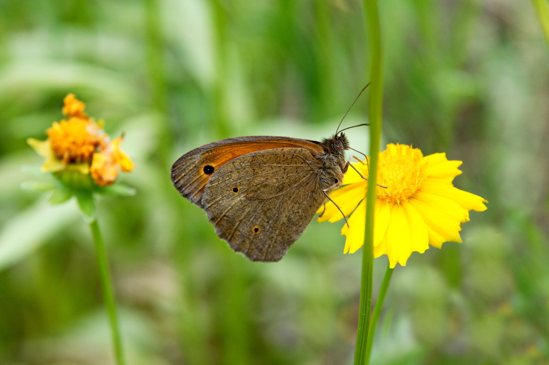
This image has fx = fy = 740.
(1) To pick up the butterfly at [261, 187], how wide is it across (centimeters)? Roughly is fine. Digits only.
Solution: 3
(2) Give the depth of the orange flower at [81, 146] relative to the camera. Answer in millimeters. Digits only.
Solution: 129
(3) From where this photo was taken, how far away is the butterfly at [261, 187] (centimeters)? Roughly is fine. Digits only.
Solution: 14
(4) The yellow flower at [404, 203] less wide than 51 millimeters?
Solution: Yes
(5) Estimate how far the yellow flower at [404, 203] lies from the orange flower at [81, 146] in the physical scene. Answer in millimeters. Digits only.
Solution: 57
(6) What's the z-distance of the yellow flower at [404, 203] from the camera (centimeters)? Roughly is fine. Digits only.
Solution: 11
